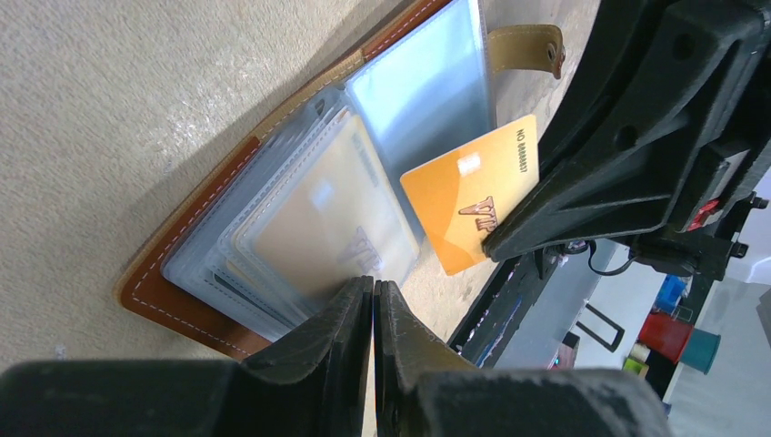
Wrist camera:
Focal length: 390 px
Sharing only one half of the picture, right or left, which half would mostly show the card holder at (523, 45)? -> Right
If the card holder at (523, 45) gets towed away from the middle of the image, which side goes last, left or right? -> Left
